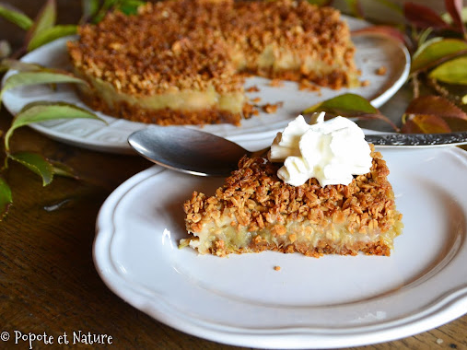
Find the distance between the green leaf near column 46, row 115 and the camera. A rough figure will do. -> About 51 centimetres from the camera.
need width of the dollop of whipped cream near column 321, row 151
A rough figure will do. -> Approximately 5 centimetres.
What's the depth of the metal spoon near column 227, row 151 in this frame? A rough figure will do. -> The depth is 48 centimetres.
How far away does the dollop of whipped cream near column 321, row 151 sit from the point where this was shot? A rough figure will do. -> Roughly 43 centimetres.
